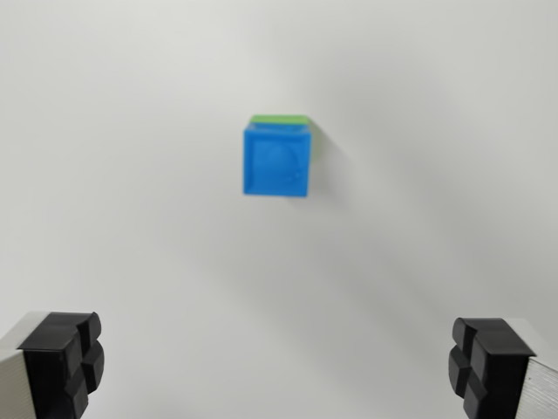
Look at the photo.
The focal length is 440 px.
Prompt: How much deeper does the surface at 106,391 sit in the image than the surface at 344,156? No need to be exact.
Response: 3 in

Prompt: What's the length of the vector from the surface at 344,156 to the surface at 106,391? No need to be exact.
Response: 16 in

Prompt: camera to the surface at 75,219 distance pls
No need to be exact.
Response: 19 in

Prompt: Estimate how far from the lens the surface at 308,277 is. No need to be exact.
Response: 20 in

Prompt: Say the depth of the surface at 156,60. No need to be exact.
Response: 17 in

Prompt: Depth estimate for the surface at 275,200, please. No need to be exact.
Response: 19 in

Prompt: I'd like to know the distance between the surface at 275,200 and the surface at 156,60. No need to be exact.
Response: 7 in

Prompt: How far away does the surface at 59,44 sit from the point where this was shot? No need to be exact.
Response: 17 in

